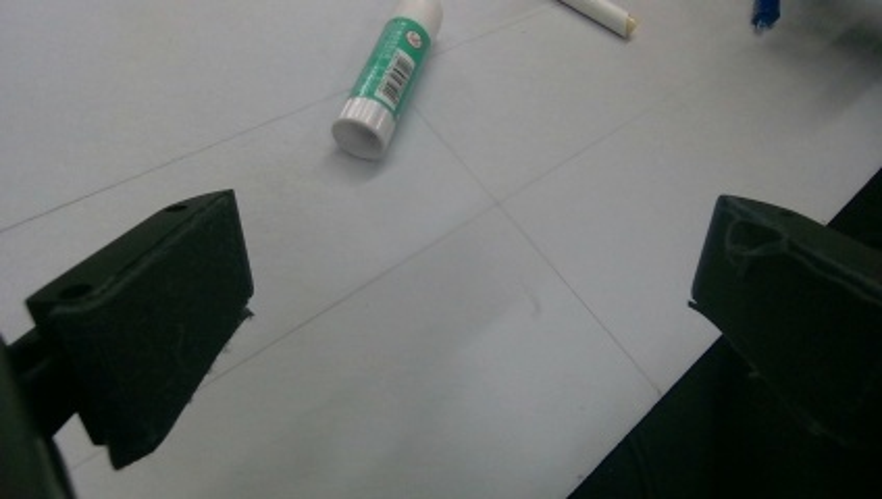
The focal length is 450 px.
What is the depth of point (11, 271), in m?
0.162
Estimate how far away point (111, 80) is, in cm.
20.5
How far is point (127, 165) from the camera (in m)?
0.188
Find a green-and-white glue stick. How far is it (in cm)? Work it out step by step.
Position in the image: (387, 75)
Opposite edges: (366, 63), (412, 86)
Size in pixels = sqrt((412 - 366)**2 + (86 - 63)**2) = 51 px
Physical size ~ 2.3 cm
Distance from the camera = focal length * physical size / size in pixels = 450 * 2.3 / 51 = 20.3 cm
